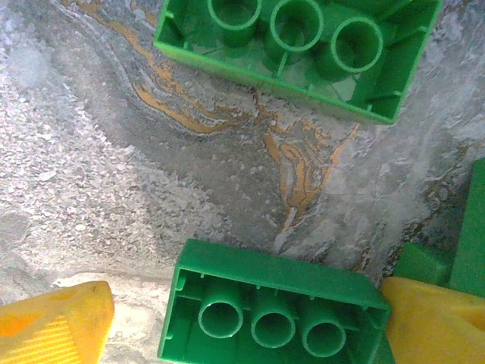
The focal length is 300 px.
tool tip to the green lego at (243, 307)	0.004 metres
